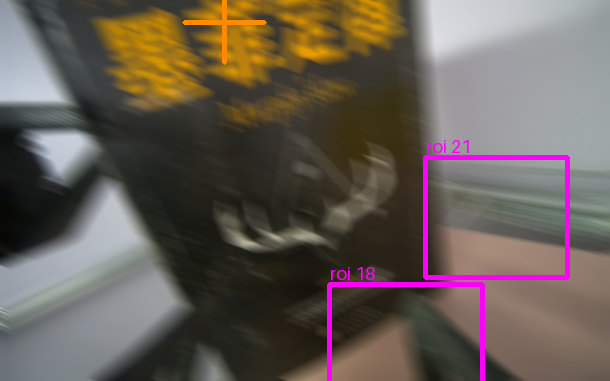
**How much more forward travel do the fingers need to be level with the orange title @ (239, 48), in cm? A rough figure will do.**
5

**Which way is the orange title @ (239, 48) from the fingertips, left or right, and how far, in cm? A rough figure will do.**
left: 3

